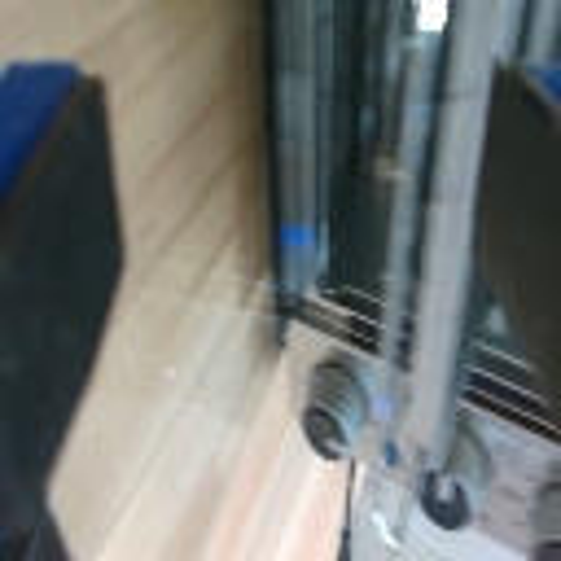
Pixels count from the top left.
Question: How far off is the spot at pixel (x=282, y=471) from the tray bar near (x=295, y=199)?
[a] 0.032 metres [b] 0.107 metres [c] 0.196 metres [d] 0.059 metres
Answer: [c]

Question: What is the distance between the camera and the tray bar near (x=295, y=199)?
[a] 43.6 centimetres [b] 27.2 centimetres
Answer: [b]

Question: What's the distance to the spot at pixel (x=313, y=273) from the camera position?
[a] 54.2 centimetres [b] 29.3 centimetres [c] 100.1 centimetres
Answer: [b]

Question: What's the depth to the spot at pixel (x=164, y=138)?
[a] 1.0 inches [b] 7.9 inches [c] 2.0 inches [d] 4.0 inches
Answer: [b]

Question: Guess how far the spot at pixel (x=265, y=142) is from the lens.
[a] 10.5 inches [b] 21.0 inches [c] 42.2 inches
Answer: [a]

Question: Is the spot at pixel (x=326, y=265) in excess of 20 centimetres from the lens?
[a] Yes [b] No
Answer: [a]

